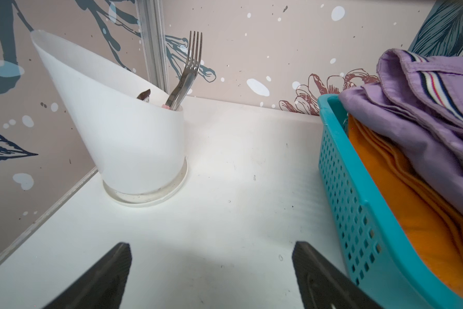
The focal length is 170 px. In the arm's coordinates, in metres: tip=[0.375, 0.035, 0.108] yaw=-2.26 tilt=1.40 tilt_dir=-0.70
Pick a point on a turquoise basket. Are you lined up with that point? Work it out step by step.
Turquoise basket: at (388, 270)
Going straight down, the gripper lands at: (208, 308)
Gap right in the image ≈ 0.114 m
Gap up in the image ≈ 0.000 m
Image right, in the arm's axes = (cos(yaw), sin(yaw)) = (cos(-2.26), sin(-2.26)) = (-0.636, -0.772)
Image up, in the arm's axes = (-sin(yaw), cos(yaw)) = (0.772, -0.636)
Move = gap right · image right + gap up · image up = 0.114 · (-0.636, -0.772) + 0.000 · (0.772, -0.636) = (-0.073, -0.088) m
Goal = tip + move = (0.375, 0.035) + (-0.073, -0.088) = (0.302, -0.053) m
Distance to move = √((-0.073)² + (-0.088)²) = 0.114 m
Lined up (within 0.02 m)? 0.114 ≥ 0.02, so no
